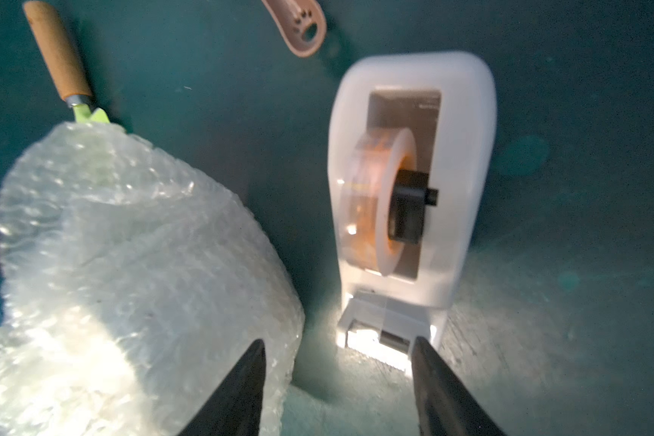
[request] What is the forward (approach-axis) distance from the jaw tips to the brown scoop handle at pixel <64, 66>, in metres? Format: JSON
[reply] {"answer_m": 0.198}
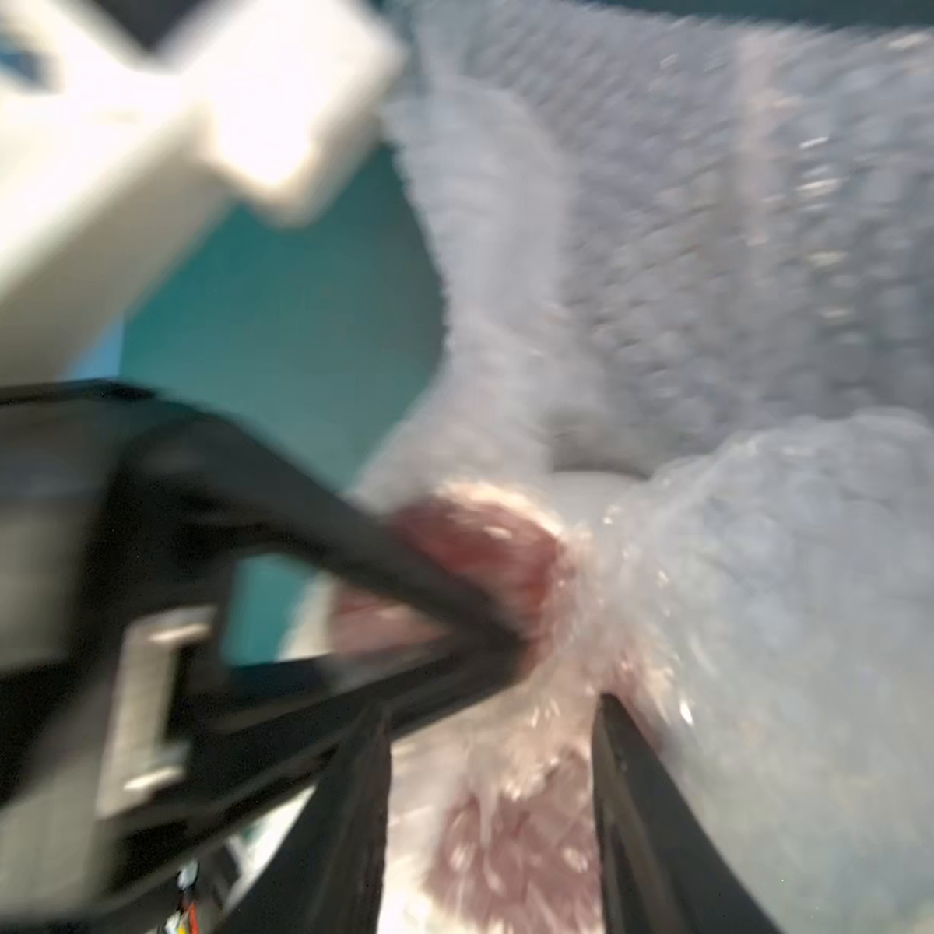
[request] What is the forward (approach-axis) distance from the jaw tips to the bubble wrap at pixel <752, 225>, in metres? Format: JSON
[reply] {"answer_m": 0.080}
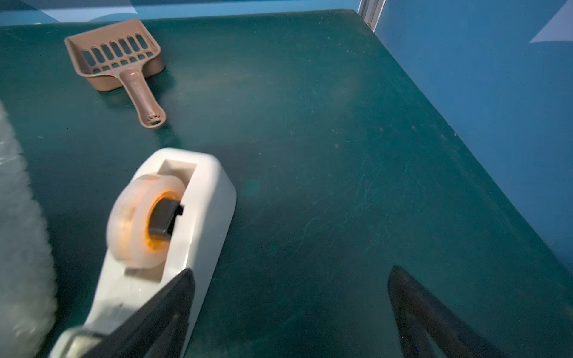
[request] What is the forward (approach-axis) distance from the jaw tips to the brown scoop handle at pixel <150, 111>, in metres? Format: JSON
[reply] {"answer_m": 0.147}
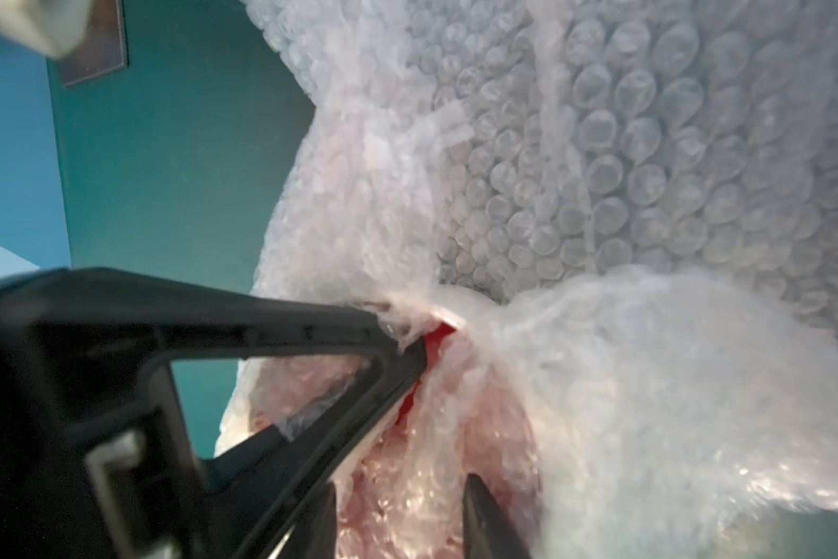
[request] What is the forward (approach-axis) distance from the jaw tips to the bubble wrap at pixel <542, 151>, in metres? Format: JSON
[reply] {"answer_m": 0.050}
